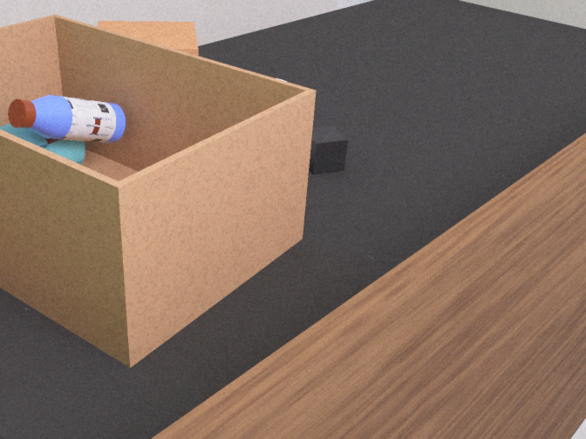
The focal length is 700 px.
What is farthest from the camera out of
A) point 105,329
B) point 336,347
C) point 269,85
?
point 269,85

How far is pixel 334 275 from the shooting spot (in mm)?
711

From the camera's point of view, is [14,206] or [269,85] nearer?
[14,206]

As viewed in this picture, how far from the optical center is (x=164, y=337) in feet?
1.98

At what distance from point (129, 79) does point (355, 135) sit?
34.8 centimetres

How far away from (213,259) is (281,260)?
116 mm

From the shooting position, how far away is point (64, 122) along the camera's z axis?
2.446ft

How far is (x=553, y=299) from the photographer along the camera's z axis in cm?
80.2

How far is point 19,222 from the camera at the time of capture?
58.5cm

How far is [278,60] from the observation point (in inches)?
50.34

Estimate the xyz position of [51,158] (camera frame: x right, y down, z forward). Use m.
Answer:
(-0.182, -0.046, 0.521)

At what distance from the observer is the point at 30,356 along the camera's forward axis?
0.58 metres

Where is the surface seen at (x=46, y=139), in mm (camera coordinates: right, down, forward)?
(-280, -91, 784)

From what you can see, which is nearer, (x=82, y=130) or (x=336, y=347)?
(x=336, y=347)

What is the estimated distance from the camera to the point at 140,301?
557 mm

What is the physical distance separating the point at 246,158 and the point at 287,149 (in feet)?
0.22

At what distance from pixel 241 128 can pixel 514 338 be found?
36.4 centimetres

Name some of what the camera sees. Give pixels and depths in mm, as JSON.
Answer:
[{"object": "block", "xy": [327, 151], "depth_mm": 887}, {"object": "bottle", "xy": [69, 118], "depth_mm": 749}]
